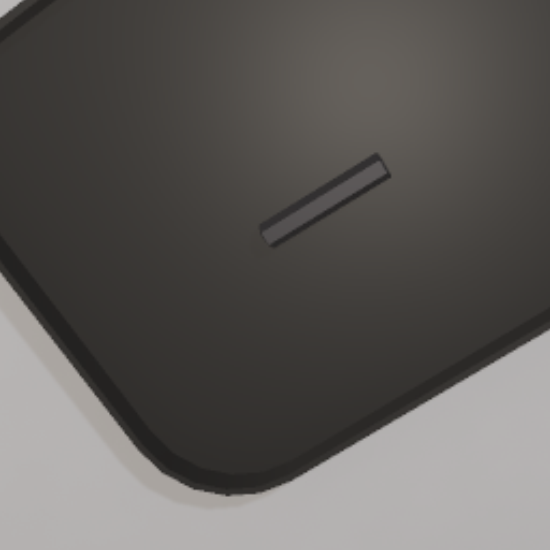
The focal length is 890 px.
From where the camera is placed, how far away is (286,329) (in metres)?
0.274

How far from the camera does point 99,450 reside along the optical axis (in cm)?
29.4

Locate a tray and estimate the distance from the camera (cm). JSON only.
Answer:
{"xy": [312, 50], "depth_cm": 25.5}

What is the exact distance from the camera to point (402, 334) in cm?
27.0

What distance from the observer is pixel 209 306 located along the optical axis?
0.275 meters

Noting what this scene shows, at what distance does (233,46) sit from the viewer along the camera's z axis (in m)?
0.257

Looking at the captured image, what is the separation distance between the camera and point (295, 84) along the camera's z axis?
0.257 meters

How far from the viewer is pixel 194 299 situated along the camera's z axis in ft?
0.902

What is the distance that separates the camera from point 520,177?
25.5cm
